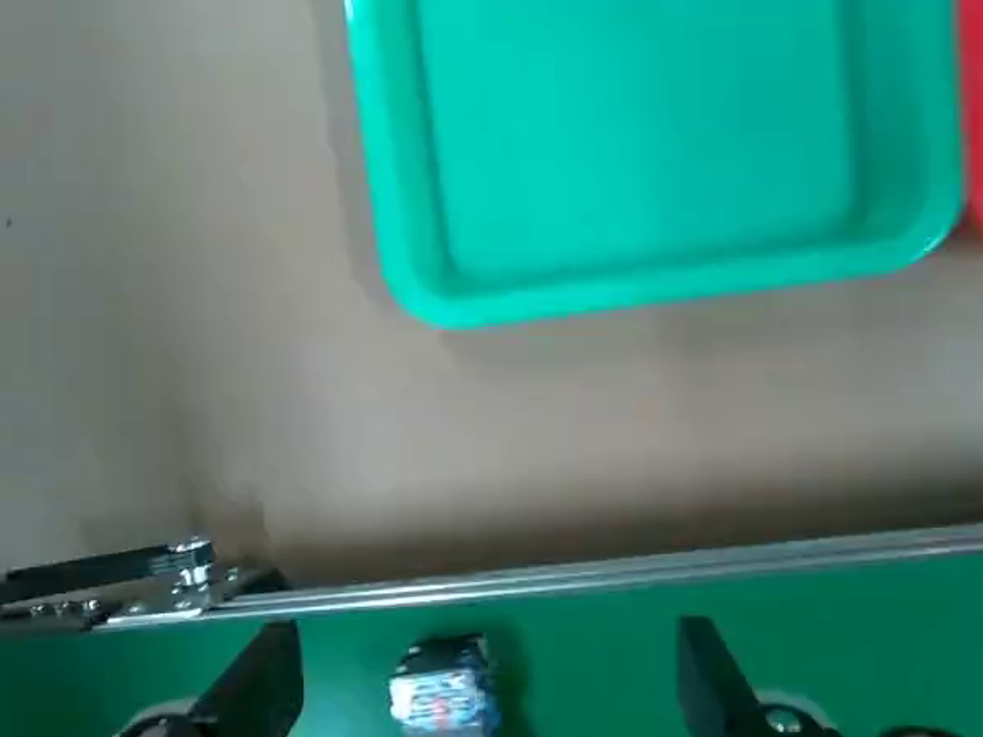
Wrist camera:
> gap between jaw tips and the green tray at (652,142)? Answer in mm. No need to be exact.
252mm.
